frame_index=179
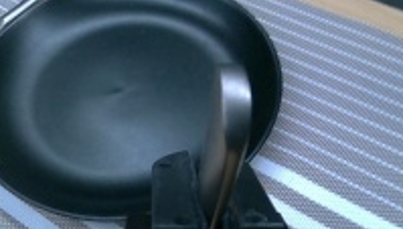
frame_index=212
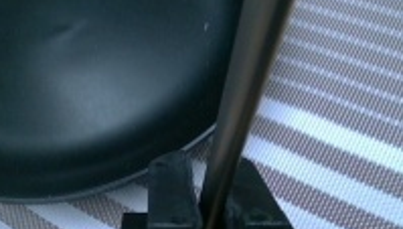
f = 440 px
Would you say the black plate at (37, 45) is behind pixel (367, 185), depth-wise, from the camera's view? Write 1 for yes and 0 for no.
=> 1
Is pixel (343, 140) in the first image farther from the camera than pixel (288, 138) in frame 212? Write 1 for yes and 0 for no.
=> 1
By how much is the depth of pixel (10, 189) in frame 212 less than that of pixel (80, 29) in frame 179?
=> 174 millimetres
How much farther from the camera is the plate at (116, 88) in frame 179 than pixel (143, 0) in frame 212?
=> 72 millimetres
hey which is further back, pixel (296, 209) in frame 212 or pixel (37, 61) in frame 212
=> Pixel (37, 61) in frame 212
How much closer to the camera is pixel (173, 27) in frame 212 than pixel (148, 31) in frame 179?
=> 113 millimetres
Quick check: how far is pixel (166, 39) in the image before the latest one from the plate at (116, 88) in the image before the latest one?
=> 57 millimetres
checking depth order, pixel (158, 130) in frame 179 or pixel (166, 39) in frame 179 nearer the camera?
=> Pixel (158, 130) in frame 179
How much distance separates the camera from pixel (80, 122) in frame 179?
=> 297 millimetres
